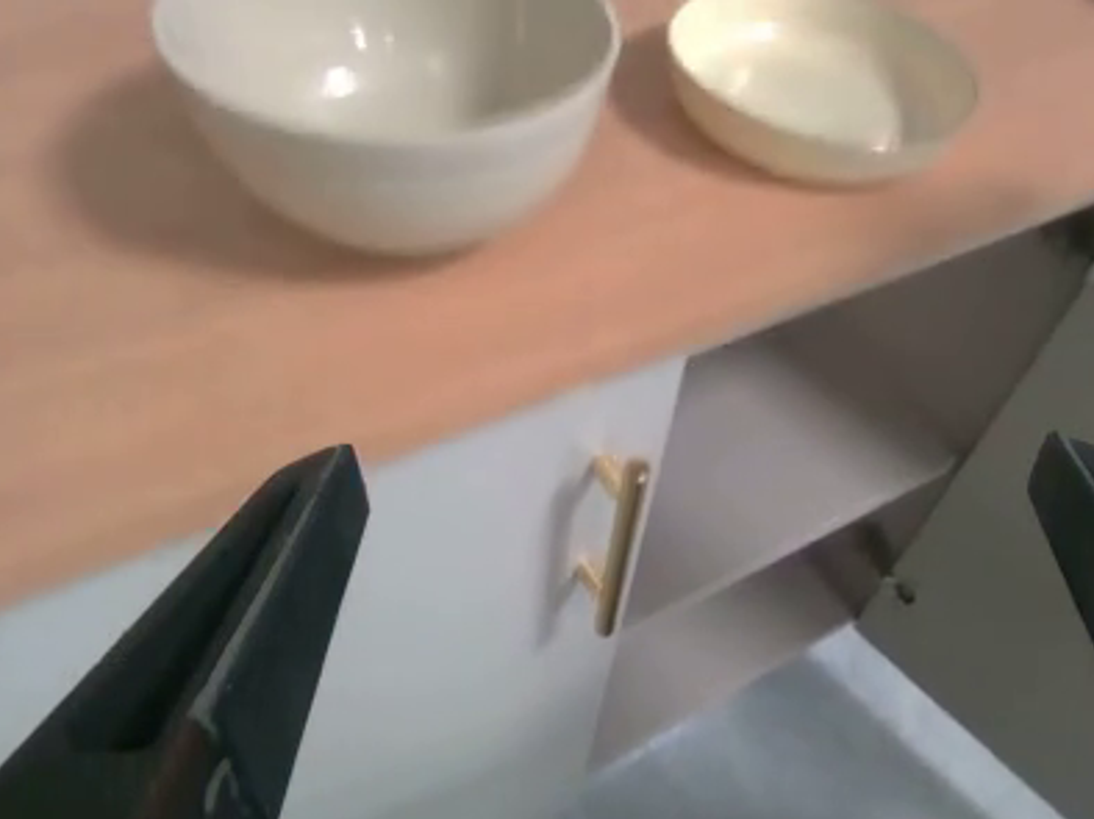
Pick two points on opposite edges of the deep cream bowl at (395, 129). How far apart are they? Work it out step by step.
Actual size ≈ 12.1 cm
Opposite edges: (198, 129), (595, 129)
Size in the image = 595 - 198 = 397 px
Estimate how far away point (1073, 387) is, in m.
0.704
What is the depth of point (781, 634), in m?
1.035
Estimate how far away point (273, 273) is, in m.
0.319
